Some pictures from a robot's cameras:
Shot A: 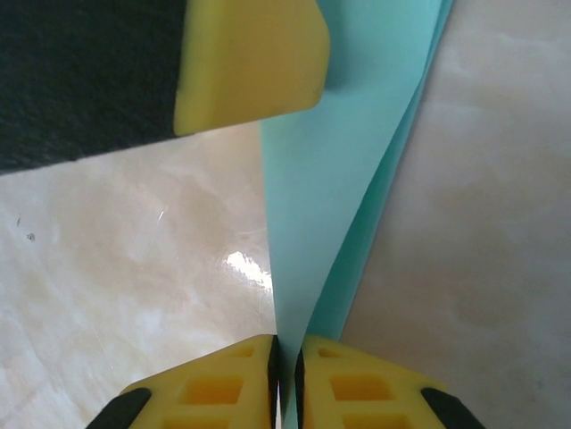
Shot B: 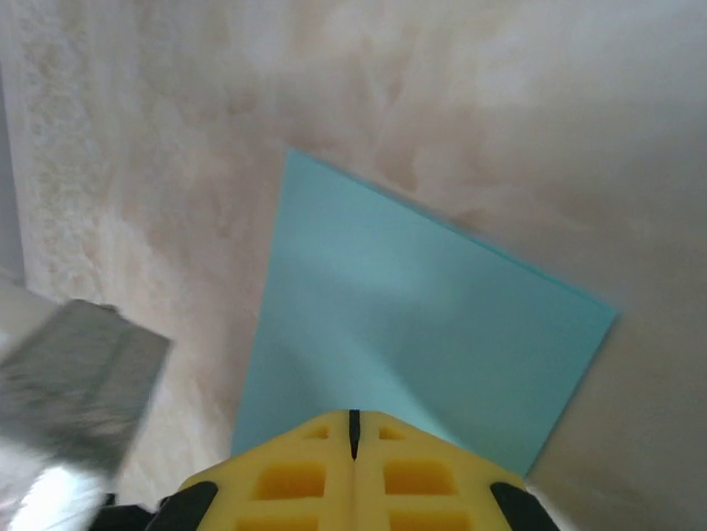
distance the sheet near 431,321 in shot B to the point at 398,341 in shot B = 1.2 cm.
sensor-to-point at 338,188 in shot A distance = 8.6 cm.
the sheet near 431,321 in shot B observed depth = 10.1 cm.
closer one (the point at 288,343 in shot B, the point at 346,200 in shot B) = The point at 346,200 in shot B.
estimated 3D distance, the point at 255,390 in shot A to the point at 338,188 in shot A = 4.8 cm.
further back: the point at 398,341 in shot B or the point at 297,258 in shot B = The point at 297,258 in shot B.
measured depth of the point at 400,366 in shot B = 11.0 cm.
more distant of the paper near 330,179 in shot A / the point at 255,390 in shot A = The paper near 330,179 in shot A.
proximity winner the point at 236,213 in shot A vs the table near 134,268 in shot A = The point at 236,213 in shot A.
